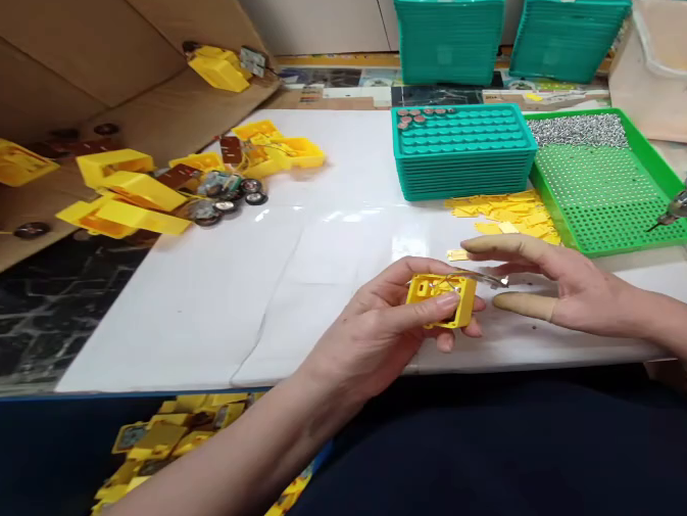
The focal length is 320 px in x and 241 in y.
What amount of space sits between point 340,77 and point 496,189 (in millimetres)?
351

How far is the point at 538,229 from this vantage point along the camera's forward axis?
0.28 meters

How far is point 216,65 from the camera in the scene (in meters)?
0.45

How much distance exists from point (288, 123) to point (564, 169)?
14.23 inches

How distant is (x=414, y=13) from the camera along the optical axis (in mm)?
331

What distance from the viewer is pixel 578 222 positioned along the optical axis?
263 mm

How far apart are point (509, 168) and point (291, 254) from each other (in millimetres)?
239

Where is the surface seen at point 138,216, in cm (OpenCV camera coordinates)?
(-16.4, -5.3, 37.7)

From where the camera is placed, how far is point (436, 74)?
40.4 centimetres

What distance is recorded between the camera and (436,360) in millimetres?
270

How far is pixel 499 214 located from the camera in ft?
0.98

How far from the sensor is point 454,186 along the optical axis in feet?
1.02

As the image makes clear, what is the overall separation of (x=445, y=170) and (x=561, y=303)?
0.19m

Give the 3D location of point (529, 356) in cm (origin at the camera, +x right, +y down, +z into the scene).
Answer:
(14.6, 11.1, 24.6)

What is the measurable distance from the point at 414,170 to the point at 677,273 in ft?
0.95

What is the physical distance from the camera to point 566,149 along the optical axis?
0.989 feet

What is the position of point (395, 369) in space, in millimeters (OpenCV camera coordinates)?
(36, 97, 234)

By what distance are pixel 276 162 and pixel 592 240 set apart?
349 millimetres
